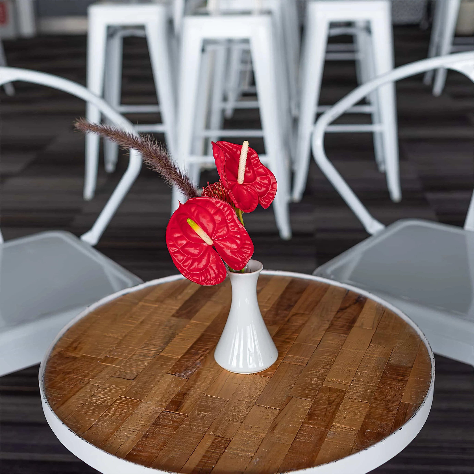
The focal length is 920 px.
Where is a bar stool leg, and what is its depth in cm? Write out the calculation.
Location: (271, 125)
Opposite edges: (259, 28), (286, 239)
Apparent span = sqrt((286 - 259)**2 + (239 - 28)**2) = 213 px
Actual span ~ 63.4 cm
Depth = focal length * actual span / apparent span = 920 * 63.4 / 213 = 273.8 cm
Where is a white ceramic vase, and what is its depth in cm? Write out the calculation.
Location: (245, 327)
Opposite edges: (245, 373), (251, 260)
Apparent span = sqrt((251 - 245)**2 + (373 - 260)**2) = 113 px
Actual span ~ 17.5 cm
Depth = focal length * actual span / apparent span = 920 * 17.5 / 113 = 142.5 cm
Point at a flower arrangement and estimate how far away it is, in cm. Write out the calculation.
Location: (207, 208)
Opposite edges: (85, 120), (250, 258)
Apparent span = sqrt((250 - 85)**2 + (258 - 120)**2) = 215 px
Actual span ~ 30.6 cm
Depth = focal length * actual span / apparent span = 920 * 30.6 / 215 = 130.9 cm
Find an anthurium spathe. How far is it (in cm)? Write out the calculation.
Location: (207, 240)
Opposite edges: (184, 204), (225, 274)
Apparent span = sqrt((225 - 184)**2 + (274 - 204)**2) = 81 px
Actual span ~ 11.5 cm
Depth = focal length * actual span / apparent span = 920 * 11.5 / 81 = 130.6 cm
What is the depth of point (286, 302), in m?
1.643
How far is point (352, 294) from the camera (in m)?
1.656
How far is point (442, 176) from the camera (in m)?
3.708
